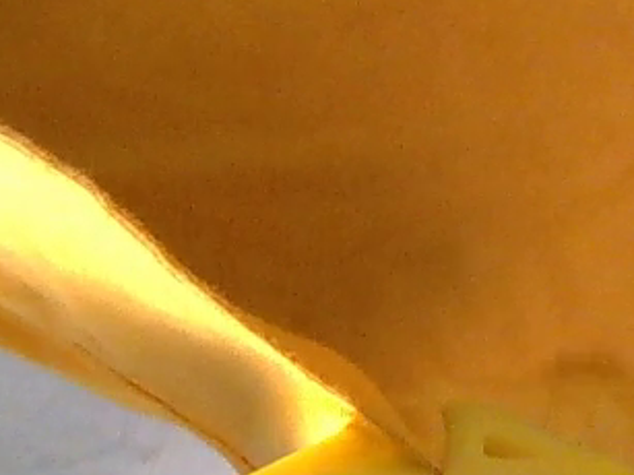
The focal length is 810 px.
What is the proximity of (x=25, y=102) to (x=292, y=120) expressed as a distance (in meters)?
0.06

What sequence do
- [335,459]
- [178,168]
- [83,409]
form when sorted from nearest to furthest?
[335,459]
[178,168]
[83,409]

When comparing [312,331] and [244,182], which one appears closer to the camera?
[244,182]

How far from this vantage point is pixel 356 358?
26.0 centimetres

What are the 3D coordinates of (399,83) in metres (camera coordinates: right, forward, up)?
(0.023, 0.220, 0.042)

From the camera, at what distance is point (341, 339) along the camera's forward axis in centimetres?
25.6

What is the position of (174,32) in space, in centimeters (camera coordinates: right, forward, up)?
(-3.4, 20.0, 5.0)

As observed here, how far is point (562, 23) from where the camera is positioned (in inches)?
8.74

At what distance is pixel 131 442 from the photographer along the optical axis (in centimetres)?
26.0

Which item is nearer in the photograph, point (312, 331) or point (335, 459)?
point (335, 459)

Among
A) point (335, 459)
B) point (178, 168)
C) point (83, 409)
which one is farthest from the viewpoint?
point (83, 409)

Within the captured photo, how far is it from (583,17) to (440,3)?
0.04m

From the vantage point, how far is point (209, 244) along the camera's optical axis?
0.754 feet

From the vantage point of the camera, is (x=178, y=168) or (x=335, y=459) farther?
(x=178, y=168)

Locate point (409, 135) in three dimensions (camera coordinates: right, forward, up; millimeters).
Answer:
(27, 229, 29)

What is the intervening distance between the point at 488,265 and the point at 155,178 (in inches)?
4.19

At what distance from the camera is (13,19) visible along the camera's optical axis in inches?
7.57

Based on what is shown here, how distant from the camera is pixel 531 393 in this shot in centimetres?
28.7

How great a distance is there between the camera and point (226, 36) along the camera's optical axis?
203mm

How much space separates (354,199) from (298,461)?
15.8cm

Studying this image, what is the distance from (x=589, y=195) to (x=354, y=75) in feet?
0.30

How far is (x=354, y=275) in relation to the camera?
0.25m

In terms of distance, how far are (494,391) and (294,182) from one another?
111 mm
